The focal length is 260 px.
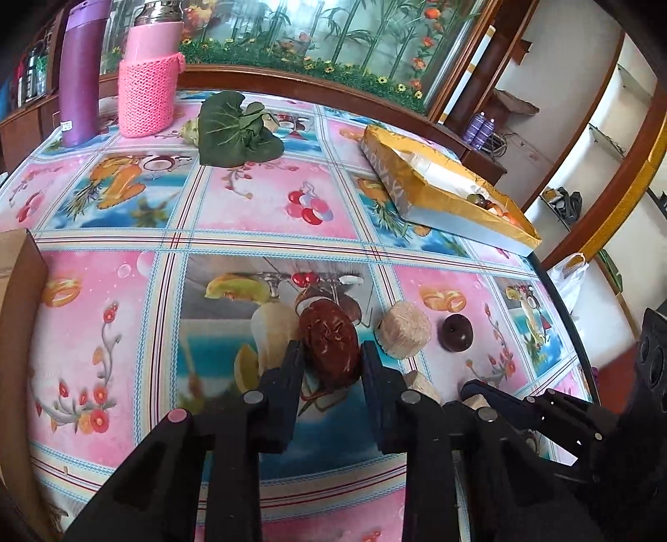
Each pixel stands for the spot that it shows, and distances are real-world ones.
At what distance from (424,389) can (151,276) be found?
0.161 metres

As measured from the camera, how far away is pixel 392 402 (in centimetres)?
7.6

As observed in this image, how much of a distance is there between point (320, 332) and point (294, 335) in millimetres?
24

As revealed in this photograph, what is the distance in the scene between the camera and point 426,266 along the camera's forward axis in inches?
8.46

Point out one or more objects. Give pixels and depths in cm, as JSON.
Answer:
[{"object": "wrinkled dark red fruit", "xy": [329, 340], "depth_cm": 11.5}]

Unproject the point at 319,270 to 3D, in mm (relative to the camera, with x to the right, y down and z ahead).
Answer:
(-8, -7, 170)

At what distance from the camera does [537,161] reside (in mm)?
1028

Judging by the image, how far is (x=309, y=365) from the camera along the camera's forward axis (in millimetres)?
128

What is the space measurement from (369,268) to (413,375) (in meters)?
0.089

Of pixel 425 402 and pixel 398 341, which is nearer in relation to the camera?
pixel 425 402

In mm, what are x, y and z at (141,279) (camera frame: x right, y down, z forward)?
(-112, -1, 120)

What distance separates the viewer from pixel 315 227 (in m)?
0.197

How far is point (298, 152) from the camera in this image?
273mm

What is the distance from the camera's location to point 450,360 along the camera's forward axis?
0.161 metres

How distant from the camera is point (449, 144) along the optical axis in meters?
1.149

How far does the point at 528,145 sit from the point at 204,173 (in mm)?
1744

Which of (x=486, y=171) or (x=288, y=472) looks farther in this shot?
(x=486, y=171)

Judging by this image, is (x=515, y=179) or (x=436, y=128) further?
(x=515, y=179)
